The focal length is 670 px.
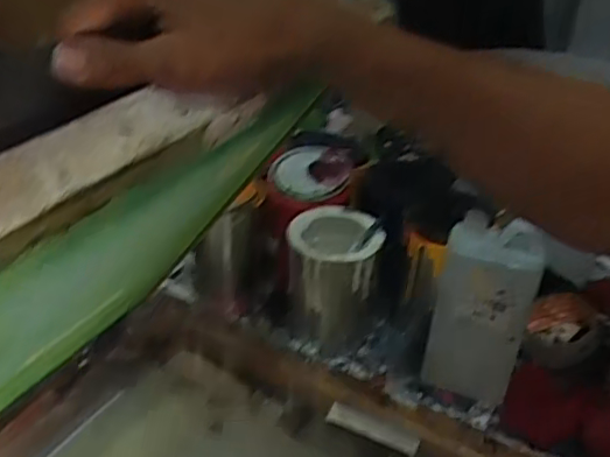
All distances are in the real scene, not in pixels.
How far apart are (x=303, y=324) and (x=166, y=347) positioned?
16.8cm

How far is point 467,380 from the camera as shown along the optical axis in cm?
73.6

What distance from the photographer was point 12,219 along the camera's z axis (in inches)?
9.61

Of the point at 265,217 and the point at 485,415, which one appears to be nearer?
the point at 485,415

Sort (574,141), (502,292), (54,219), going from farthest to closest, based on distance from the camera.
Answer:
(574,141)
(502,292)
(54,219)

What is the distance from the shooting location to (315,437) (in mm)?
704

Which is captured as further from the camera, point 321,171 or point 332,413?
point 321,171

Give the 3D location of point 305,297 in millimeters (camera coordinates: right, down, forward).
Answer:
(0, 80, 774)

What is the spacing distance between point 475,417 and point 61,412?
0.446 metres

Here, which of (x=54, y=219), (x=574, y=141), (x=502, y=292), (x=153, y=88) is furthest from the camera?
(x=574, y=141)

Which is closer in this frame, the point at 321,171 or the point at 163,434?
the point at 163,434

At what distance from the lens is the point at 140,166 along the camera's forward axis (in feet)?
0.981

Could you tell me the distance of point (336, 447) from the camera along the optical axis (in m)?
0.692

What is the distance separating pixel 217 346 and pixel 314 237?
176 mm

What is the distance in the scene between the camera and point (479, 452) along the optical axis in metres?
0.684

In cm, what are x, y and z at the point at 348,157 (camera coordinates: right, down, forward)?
(5.6, -9.2, 87.3)

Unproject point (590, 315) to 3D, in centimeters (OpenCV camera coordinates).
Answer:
(34.6, 10.5, 82.5)

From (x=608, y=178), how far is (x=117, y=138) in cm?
71.9

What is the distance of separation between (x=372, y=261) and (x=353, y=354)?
0.127 meters

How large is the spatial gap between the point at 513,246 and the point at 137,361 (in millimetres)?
447

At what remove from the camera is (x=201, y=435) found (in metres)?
0.682

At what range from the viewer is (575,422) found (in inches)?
27.87

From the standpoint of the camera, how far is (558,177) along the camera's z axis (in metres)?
0.835
